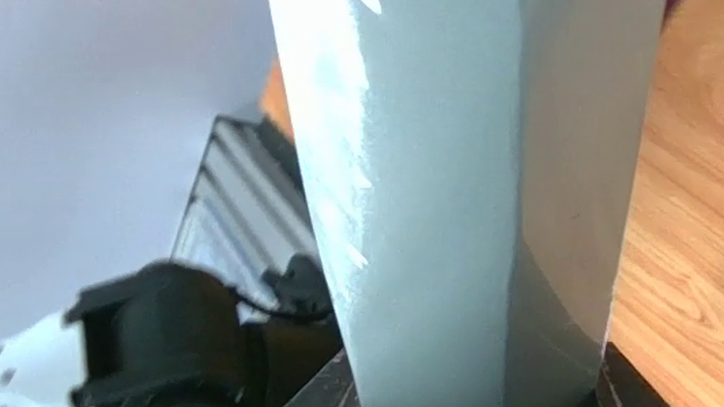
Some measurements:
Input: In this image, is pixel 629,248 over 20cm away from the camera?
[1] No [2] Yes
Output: 2
